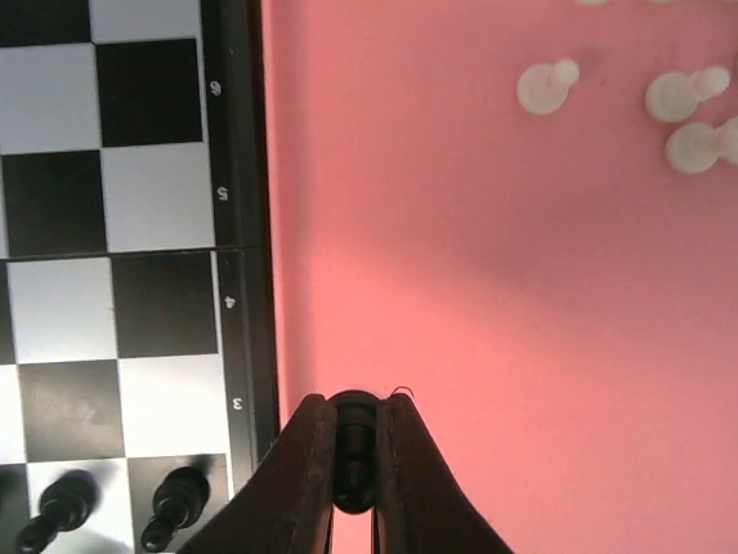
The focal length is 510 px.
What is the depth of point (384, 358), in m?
0.168
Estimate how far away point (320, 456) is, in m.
0.069
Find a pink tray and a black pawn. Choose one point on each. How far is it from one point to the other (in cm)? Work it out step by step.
Pink tray: at (511, 264), depth ≈ 16.7 cm
Black pawn: at (179, 499), depth ≈ 15.5 cm
Offset in the image plane ≈ 12.8 cm
Depth offset = 16.7 - 15.5 = 1.2 cm
Total distance = √(offset in the image plane² + depth offset²) = √(12.8² + 1.2²) = 12.9 cm
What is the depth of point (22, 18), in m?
0.151
